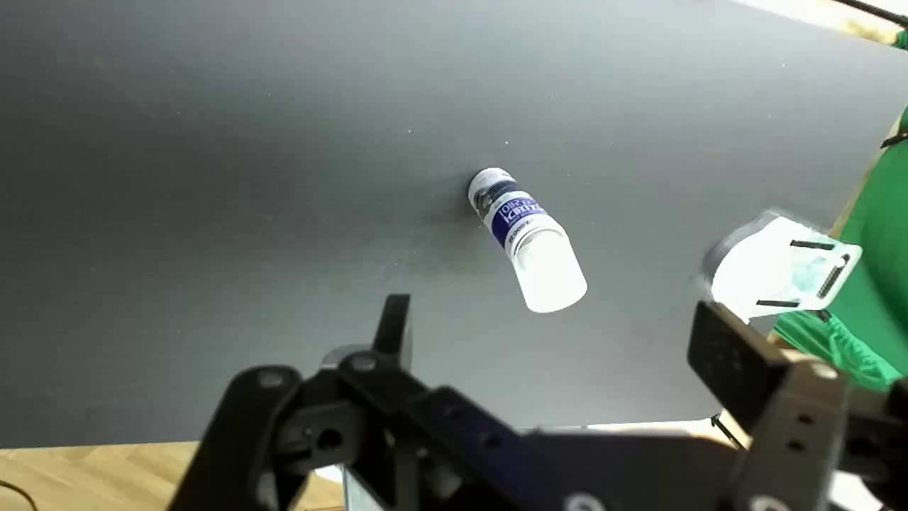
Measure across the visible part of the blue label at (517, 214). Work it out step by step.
True size ≈ 5.8 cm
Edges: (493, 234), (535, 200)
Size in the image = √((535 - 493)² + (234 - 200)²) = 54 px
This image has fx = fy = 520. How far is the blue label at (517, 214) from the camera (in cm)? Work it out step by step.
Distance from the camera = focal length × true size / size in the image = 520 × 5.8 / 54 = 55.9 cm
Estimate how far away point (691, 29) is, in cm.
62.8
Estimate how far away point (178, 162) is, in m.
0.550
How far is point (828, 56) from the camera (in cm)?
70.1
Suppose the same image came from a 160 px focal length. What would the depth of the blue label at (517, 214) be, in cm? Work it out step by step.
Distance from the camera = focal length × true size / size in the image = 160 × 5.8 / 54 = 17.2 cm
